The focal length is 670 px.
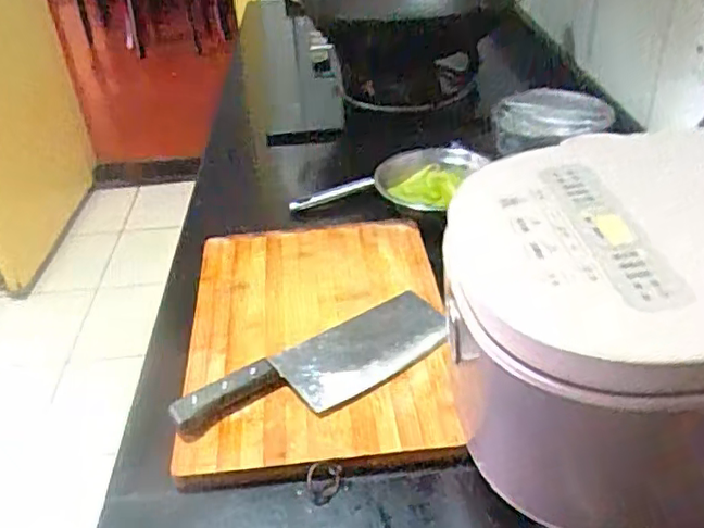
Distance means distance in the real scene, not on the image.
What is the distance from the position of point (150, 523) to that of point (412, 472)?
0.687 feet

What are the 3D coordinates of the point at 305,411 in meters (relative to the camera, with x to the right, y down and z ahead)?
(-0.041, 0.130, 0.592)

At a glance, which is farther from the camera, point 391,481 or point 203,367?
point 203,367

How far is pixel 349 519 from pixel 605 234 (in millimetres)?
286

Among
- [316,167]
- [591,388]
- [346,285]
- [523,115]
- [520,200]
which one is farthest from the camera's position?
[316,167]

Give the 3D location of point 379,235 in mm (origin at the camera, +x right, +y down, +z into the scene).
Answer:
(34, -35, 813)

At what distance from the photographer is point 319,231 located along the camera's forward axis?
828 millimetres

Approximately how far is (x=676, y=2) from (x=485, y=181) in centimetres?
74.9

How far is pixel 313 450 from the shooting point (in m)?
0.558

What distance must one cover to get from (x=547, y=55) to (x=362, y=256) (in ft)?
2.650

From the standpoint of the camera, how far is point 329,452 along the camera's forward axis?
0.557 metres

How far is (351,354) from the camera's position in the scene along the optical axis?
647 mm

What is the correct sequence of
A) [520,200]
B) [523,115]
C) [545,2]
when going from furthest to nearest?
[545,2], [523,115], [520,200]

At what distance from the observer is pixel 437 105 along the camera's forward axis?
153.2 cm

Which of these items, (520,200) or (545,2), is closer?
(520,200)

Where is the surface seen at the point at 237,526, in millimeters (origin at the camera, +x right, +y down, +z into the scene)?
(-88, 202, 518)

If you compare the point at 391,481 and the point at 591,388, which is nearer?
the point at 591,388

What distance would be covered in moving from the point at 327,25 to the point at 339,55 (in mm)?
94

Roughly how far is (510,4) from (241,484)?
106.4cm

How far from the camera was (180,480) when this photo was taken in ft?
1.798

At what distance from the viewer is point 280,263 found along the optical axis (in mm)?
795

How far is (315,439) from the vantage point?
566 mm

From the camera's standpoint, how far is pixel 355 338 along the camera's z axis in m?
0.667
